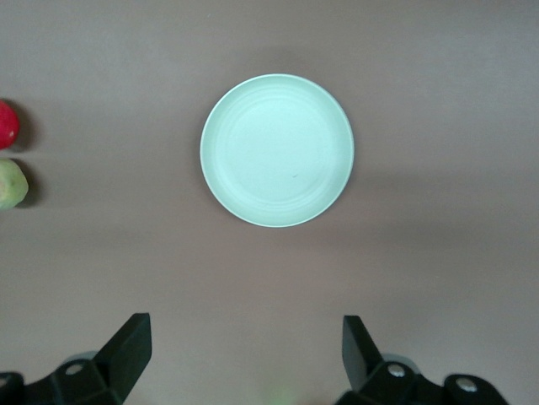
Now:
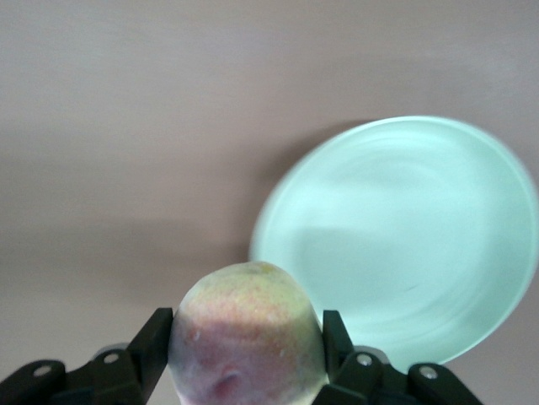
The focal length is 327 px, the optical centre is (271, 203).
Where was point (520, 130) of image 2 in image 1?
[340, 79]
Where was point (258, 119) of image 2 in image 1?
[199, 86]
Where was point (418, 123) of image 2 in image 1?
[279, 79]
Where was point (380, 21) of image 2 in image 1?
[254, 30]
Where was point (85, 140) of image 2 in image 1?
[112, 105]
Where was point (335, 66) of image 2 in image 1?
[234, 54]
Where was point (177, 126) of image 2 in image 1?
[158, 93]
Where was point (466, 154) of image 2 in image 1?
[309, 94]
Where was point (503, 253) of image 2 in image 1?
[340, 148]
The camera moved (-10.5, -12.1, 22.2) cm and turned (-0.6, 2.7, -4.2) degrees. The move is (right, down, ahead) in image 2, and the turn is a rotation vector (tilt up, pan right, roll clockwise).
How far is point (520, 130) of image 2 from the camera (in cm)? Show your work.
Match in image 1: (340, 79)
Lens distortion: small
Corrected for the turn = (340, 79) rotated by (0.6, -2.7, 4.2) degrees = (333, 81)
Parallax in x = 333 - 520 = -187 px
Pixels from centre = 333 - 271 = 62 px
Depth = (focal length · move right - pixels from centre · move ahead) / parallax = (327 · (-10.5) - 62 · 22.2) / (-187) = (-3433.5 - 1376.4) / (-187) = -4809.9 / (-187) = 25.7 cm
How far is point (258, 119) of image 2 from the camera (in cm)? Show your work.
Match in image 1: (199, 86)
Lens distortion: small
Corrected for the turn = (199, 86) rotated by (0.6, -2.7, 4.2) degrees = (191, 75)
Parallax in x = 191 - 258 = -67 px
Pixels from centre = 191 - 271 = -80 px
Depth = (focal length · move right - pixels from centre · move ahead) / parallax = (327 · (-10.5) - (-80) · 22.2) / (-67) = (-3433.5 - (-1776)) / (-67) = -1657.5 / (-67) = 24.7 cm
